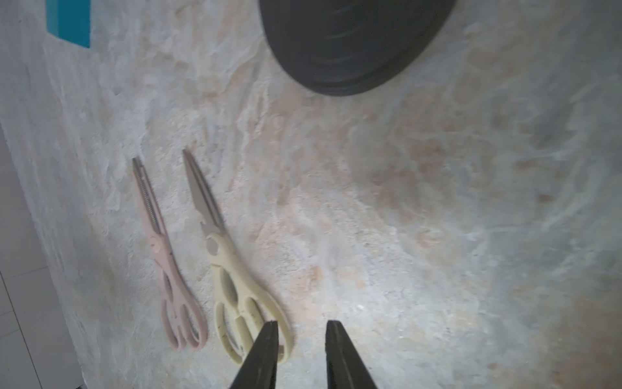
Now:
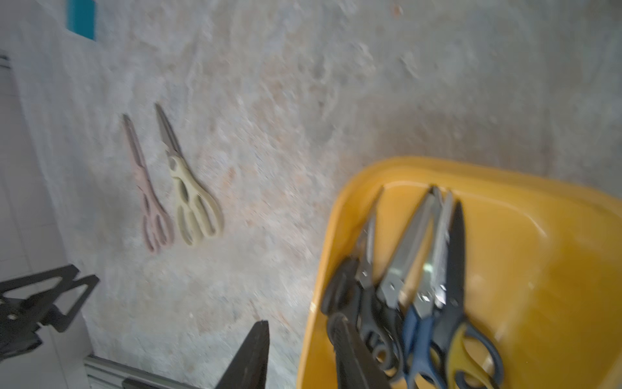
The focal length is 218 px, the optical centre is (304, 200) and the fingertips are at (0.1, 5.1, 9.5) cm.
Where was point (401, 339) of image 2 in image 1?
out of view
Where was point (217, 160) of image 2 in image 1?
[288, 250]
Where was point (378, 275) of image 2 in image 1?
out of view
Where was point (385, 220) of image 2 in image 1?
out of view
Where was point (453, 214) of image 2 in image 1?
out of view
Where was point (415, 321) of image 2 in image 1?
out of view
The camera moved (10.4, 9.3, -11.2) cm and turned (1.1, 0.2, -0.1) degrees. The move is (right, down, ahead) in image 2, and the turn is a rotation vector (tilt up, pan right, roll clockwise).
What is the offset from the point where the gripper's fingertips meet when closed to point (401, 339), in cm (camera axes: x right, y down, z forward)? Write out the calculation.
Match in image 1: out of view, so can't triangulate
Depth: about 19.4 cm
Right of the camera: about 8.6 cm
Down from the camera: about 11.6 cm
Offset = (right, down, depth) - fingertips = (8.6, 11.6, 19.4) - (0.1, 5.1, 9.5) = (8.5, 6.5, 9.9) cm
Between the fingers? no
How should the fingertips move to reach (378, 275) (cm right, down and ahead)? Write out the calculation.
Match in image 1: out of view, so can't triangulate
Depth: about 20.9 cm
Right of the camera: about 7.1 cm
Down from the camera: about 6.7 cm
Offset = (right, down, depth) - fingertips = (7.1, 6.7, 20.9) - (0.1, 5.1, 9.5) = (7.0, 1.6, 11.4) cm
Between the fingers? no
